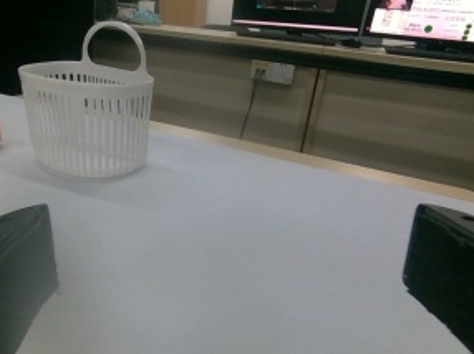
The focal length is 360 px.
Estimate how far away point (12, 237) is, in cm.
7.0
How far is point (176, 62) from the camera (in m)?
1.61
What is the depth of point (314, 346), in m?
0.19
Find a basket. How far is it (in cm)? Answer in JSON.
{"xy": [87, 96], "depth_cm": 31.0}
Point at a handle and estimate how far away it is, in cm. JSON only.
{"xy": [108, 23], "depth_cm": 36.5}
